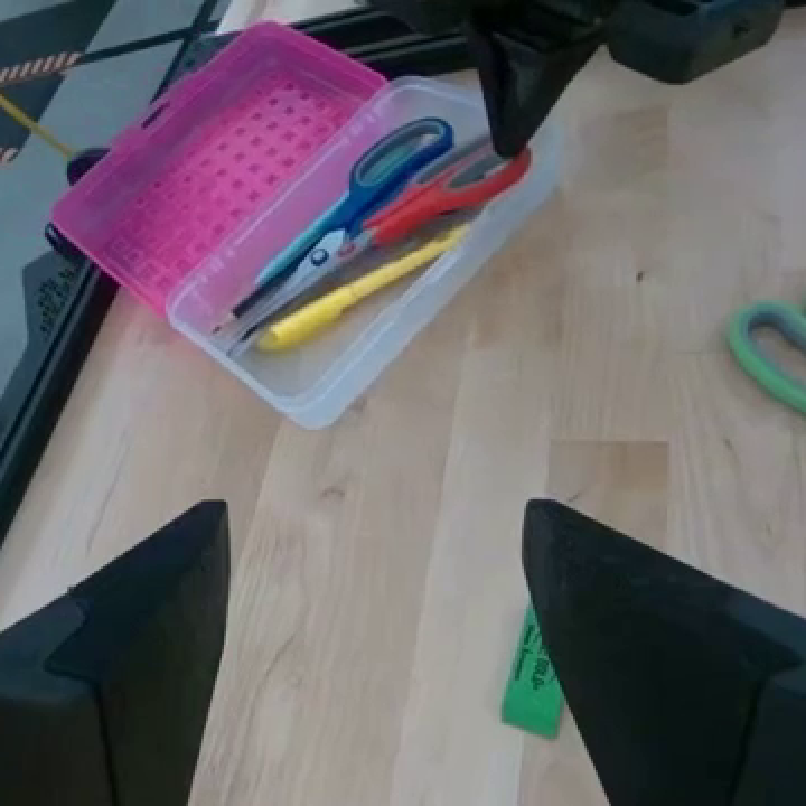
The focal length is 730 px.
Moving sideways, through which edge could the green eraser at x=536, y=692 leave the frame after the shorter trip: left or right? right
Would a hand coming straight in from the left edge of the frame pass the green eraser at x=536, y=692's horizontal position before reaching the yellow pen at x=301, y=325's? no
